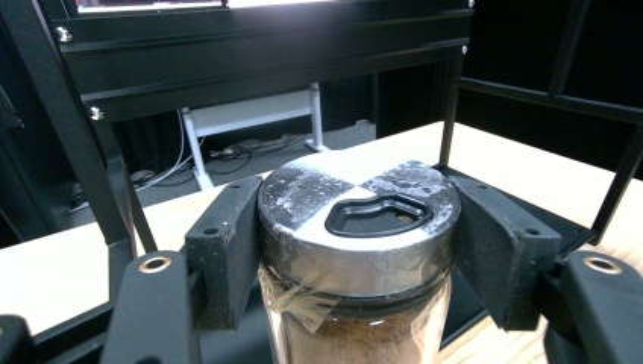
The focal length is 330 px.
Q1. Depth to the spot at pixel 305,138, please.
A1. 2.473 meters

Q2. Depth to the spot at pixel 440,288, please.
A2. 0.082 meters

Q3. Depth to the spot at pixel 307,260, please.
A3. 0.073 meters

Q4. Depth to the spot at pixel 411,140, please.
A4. 0.565 meters

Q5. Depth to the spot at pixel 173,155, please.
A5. 2.050 meters

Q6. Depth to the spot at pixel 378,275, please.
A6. 0.071 meters

